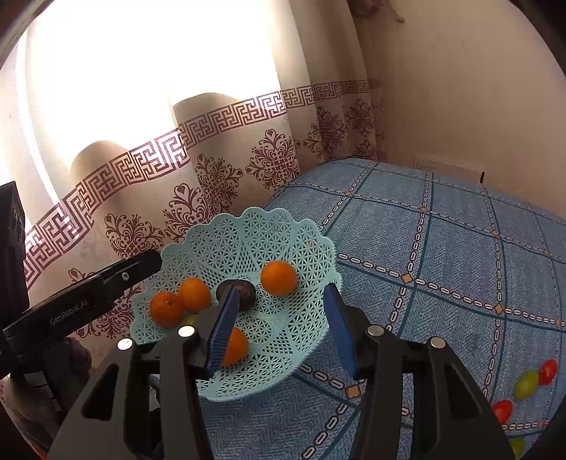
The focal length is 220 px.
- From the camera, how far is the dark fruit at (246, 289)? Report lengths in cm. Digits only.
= 21.6
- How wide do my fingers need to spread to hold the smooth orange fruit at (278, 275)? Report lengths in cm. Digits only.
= 3.5
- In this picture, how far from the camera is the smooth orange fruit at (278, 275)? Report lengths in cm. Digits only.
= 20.5
